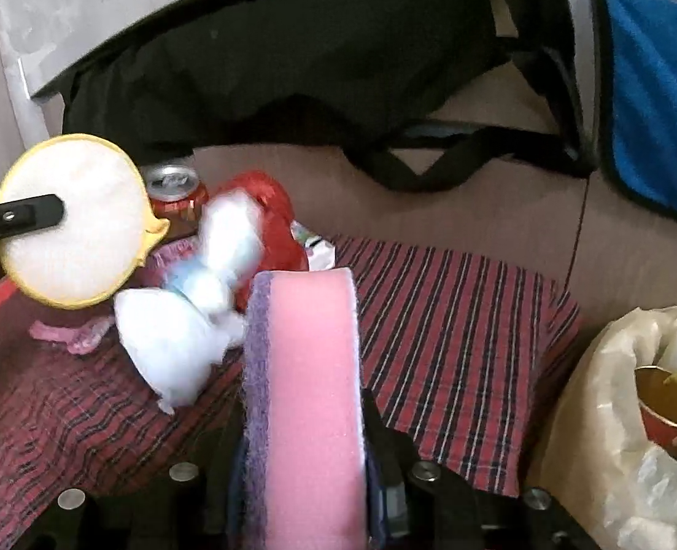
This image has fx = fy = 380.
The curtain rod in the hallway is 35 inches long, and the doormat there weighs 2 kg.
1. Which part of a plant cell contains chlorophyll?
The chloroplasts
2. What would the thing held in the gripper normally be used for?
It looks like a sponge, which is normally used for scrubbing and cleaning.
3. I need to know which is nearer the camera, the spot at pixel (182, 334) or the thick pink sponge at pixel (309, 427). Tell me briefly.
The thick pink sponge is nearer.
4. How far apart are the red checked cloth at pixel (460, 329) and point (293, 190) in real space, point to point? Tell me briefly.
Roughly 0.232 metres.
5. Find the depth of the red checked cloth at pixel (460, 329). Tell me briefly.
0.259 metres, roughly.
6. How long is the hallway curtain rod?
35 inches
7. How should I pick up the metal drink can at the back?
Grip it gently around its sides and keep it upright, in case there is still liquid inside.
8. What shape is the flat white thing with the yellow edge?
It is round, with a small yellow bit sticking out at one side.
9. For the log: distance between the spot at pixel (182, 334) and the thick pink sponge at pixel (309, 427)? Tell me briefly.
The distance is about 0.134 metres.
